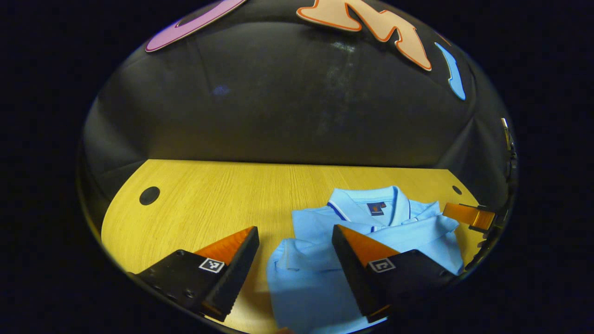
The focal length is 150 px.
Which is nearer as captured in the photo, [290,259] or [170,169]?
[290,259]

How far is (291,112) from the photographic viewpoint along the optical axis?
218mm

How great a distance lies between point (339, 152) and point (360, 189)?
0.303 feet

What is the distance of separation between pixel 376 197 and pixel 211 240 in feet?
0.844

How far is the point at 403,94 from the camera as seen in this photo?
0.198 m

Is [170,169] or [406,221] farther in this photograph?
[170,169]

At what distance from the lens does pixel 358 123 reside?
0.242 meters

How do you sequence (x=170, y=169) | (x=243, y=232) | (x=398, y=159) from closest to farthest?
(x=243, y=232), (x=170, y=169), (x=398, y=159)

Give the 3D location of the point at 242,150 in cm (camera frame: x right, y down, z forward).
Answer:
(-10.0, -4.0, 25.6)

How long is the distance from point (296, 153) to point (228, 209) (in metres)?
0.164

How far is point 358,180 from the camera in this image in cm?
27.7

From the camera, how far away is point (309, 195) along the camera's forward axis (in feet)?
0.760

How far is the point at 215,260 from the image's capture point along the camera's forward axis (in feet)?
0.216

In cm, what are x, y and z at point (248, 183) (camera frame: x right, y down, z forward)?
(-8.1, 2.7, 23.8)

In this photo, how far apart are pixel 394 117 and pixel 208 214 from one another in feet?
1.237

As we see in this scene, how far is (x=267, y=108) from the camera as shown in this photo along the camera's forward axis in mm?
208

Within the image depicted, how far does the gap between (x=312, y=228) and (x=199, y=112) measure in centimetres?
26.3

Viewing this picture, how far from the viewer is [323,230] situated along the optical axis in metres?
0.166

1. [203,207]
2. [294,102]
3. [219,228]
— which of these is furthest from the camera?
[294,102]

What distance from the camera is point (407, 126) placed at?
24.6cm

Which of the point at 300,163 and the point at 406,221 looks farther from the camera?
the point at 300,163

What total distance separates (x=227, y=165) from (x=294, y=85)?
0.675ft

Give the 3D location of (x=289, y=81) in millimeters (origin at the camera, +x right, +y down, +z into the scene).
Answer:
(-10, -146, 182)
